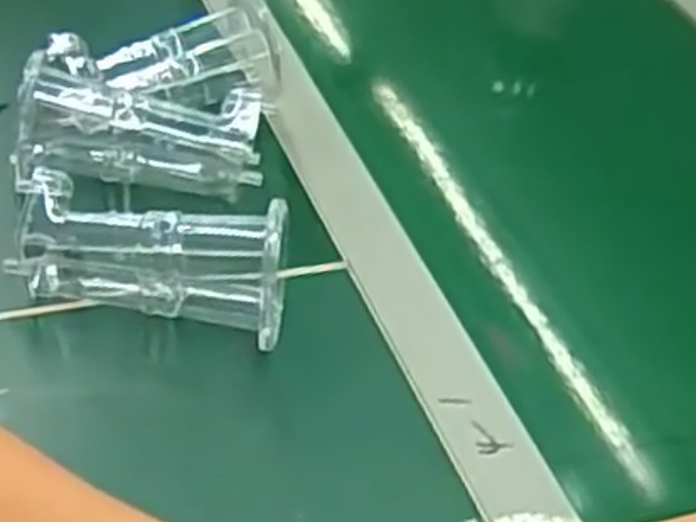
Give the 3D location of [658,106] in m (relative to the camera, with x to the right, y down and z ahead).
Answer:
(0.253, -0.130, 0.967)

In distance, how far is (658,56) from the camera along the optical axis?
3.089 ft

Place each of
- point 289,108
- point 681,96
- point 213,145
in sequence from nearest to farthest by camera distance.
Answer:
1. point 213,145
2. point 289,108
3. point 681,96

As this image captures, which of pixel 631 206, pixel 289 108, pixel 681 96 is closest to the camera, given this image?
pixel 289 108

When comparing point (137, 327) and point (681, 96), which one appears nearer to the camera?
point (137, 327)

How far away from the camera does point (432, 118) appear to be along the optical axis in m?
1.285

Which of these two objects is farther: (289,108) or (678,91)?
(678,91)

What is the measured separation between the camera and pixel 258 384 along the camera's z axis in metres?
0.514

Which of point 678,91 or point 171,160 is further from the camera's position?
point 678,91

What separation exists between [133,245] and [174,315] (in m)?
0.041

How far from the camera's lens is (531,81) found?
1.085 metres

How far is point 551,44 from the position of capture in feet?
3.497

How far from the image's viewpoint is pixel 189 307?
0.514 meters

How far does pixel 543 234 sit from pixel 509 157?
91 mm

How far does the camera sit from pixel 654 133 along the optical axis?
98.2 centimetres

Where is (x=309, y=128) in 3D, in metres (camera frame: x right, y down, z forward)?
(-0.025, -0.080, 0.656)

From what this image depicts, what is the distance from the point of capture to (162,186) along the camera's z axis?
0.581m

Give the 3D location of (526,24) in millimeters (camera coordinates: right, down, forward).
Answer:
(167, -230, 1093)

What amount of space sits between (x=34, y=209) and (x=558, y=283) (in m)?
0.729

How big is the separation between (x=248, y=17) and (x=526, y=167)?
55.4 cm

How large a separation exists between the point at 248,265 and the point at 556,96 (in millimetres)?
627

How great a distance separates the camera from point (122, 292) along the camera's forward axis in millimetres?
512
